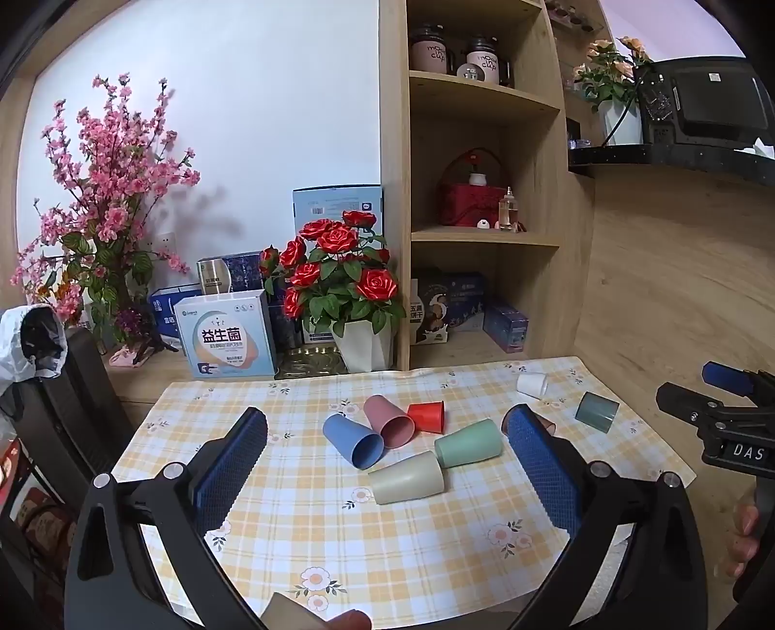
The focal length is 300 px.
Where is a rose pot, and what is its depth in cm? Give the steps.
Pixel: (364, 351)
Endpoints: (339, 349), (391, 342)
Apparent span = √((391 - 339)² + (349 - 342)²) = 52 px
Actual span ≈ 13.2 cm
Distance from the camera = focal length × actual span / apparent span = 300 × 13.2 / 52 = 76.2 cm
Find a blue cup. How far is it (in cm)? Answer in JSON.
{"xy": [359, 451], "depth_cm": 49.6}
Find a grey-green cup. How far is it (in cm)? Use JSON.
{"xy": [477, 443], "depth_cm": 45.6}
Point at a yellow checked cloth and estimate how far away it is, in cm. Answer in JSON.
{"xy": [305, 532], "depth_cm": 35.0}
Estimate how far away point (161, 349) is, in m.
0.921
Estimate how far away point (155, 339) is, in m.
0.894
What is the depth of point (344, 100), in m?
0.791
